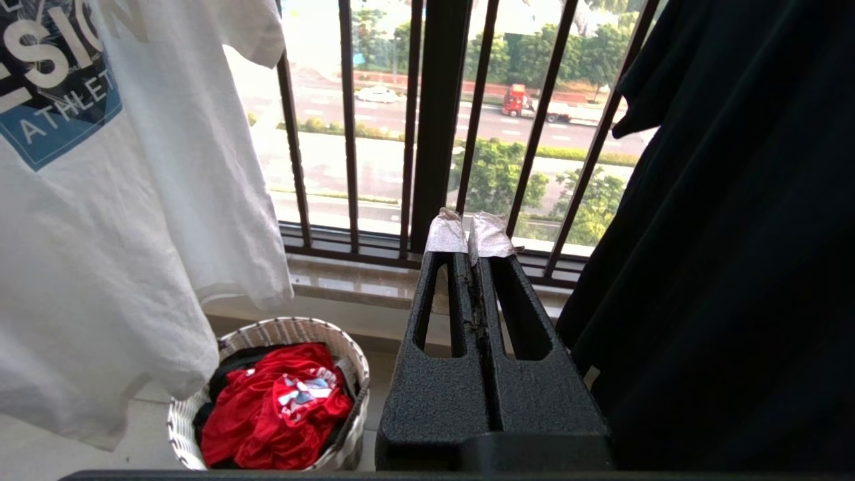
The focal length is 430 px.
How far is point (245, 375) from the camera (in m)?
0.79
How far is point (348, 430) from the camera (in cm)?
81.4
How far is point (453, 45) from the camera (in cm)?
75.1
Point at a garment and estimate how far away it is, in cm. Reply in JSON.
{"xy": [283, 406], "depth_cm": 78.3}
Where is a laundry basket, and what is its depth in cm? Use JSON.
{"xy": [283, 331], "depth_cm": 93.0}
